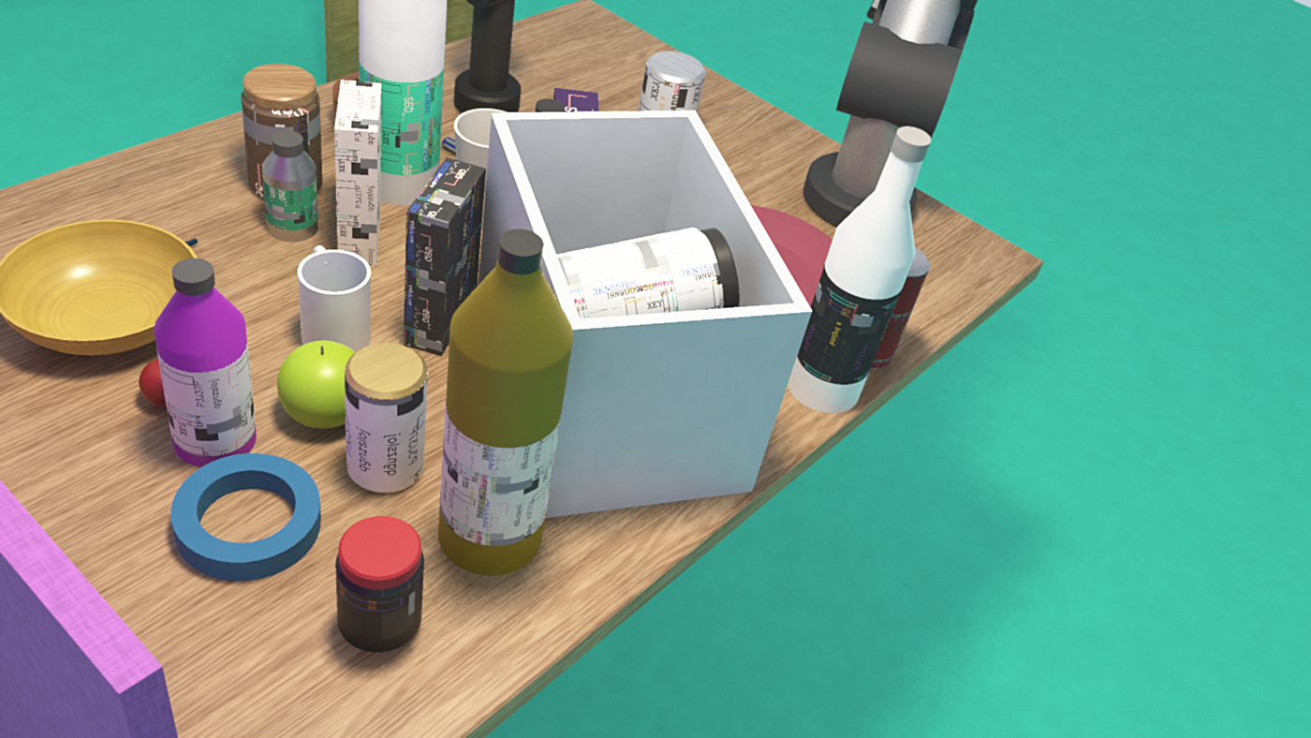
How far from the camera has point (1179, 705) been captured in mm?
2010

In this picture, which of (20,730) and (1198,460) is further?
(1198,460)

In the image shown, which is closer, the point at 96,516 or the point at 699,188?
the point at 96,516

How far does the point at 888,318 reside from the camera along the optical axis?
3.619 feet

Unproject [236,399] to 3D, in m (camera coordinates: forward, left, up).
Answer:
(0.956, 0.345, -0.025)

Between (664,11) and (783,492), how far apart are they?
1978 mm

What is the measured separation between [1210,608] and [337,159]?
72.49 inches

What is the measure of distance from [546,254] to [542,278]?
128 millimetres

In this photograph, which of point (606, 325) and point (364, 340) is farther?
point (364, 340)

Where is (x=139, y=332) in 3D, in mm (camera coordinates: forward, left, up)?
(1024, 456, 32)

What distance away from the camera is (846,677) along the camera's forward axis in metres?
1.940

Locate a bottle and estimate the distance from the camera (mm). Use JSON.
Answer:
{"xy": [289, 189], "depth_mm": 1182}

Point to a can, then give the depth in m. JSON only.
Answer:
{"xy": [385, 417], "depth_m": 0.934}

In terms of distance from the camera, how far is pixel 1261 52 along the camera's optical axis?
4193 millimetres

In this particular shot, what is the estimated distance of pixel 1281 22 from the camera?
4.447 metres

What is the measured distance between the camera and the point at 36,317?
42.18 inches

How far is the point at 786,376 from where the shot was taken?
3.193 ft

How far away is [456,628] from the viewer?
91.4cm

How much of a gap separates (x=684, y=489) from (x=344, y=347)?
0.328m
